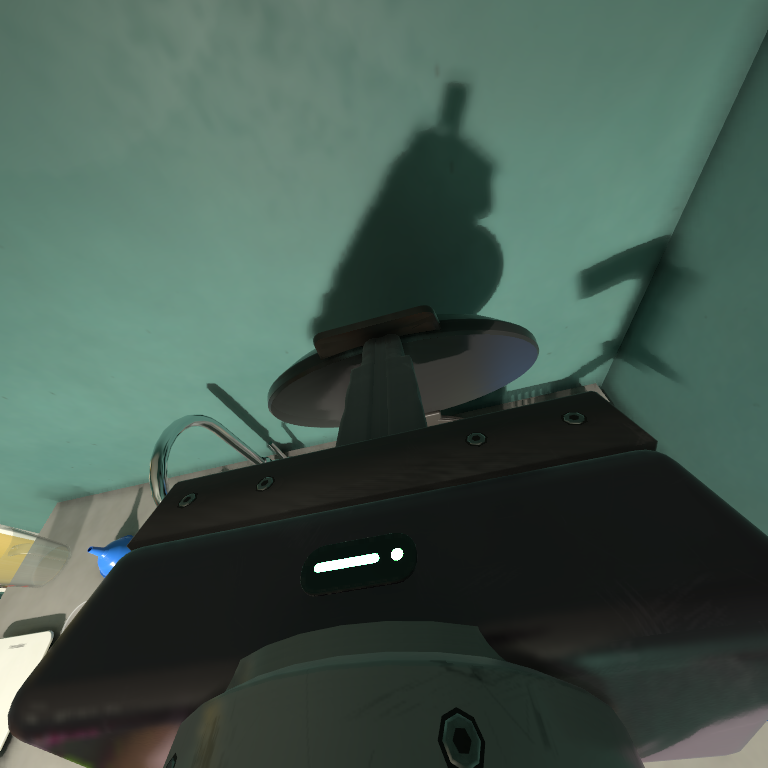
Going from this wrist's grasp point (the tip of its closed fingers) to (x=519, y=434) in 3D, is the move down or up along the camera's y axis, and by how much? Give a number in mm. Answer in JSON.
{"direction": "down", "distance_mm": 28}

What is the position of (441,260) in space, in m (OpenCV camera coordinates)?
(0.090, -0.194, 0.484)

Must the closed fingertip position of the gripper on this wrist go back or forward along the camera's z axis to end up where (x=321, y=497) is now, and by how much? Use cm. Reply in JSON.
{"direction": "back", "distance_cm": 12.0}

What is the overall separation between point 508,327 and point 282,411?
7.71 inches

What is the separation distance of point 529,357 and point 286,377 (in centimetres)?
19.7

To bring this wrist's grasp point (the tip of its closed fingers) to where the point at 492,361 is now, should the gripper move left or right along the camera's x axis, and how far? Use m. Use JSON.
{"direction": "right", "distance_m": 0.088}

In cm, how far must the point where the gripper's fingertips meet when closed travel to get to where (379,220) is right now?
32.4

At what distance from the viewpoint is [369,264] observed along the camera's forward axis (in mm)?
477

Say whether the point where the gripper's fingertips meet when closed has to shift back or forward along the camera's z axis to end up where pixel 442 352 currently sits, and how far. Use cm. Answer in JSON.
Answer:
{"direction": "forward", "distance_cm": 2.6}

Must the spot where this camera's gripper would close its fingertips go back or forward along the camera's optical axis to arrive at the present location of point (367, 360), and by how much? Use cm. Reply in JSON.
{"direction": "back", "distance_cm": 3.3}

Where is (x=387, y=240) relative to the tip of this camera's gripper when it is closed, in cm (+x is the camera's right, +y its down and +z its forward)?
(0.4, -19.3, 26.7)

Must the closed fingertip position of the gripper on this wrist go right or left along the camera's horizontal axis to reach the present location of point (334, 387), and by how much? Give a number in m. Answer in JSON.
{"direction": "left", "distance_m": 0.039}

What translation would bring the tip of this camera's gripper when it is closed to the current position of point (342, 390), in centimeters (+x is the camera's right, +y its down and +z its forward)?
(-3.5, 2.3, 6.4)

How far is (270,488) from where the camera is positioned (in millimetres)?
72

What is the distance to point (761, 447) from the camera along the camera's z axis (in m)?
0.433

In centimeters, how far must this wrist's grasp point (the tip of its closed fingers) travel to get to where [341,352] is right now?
2.8

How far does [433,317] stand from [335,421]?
215mm

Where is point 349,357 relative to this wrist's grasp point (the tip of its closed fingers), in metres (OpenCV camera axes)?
(-0.022, 0.001, 0.005)

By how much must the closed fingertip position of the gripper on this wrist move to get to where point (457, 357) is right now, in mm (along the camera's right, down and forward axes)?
(53, -2, 42)

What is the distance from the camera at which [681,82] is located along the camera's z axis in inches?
13.82
